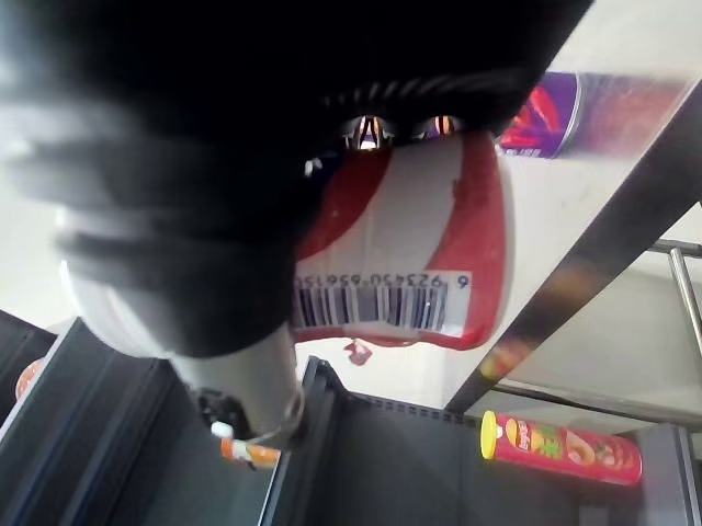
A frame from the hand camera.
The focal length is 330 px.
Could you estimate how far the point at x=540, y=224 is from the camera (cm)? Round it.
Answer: 26cm
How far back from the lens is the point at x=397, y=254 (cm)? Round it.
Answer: 8cm
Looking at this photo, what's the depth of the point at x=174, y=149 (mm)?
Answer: 45mm
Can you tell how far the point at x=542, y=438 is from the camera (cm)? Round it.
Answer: 50cm
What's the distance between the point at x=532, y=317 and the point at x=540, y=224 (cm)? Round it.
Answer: 8cm
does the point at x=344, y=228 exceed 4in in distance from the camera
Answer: No
